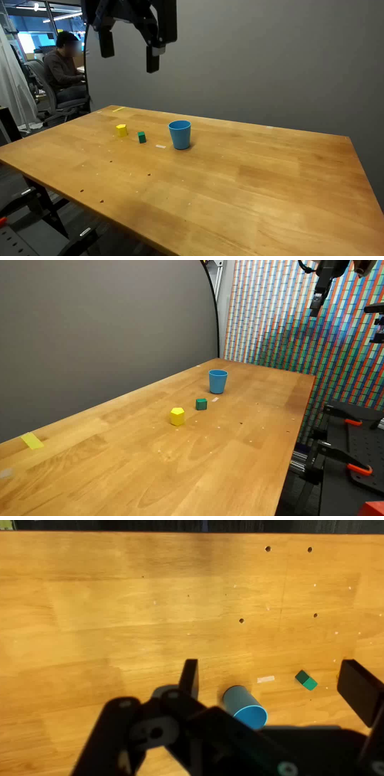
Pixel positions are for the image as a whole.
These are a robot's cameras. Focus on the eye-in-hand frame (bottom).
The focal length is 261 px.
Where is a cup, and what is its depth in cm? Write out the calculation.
Position in the image: (238, 699)
Endpoints: (225, 691), (266, 722)
Apparent size = √((266 - 225)² + (722 - 691)²) = 51 px
True size ≈ 10.4 cm
Distance from the camera = focal length × true size / apparent size = 261 × 10.4 / 51 = 53.2 cm
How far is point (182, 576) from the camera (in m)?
0.428
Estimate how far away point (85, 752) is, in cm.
8.1
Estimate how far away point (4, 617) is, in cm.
38.7
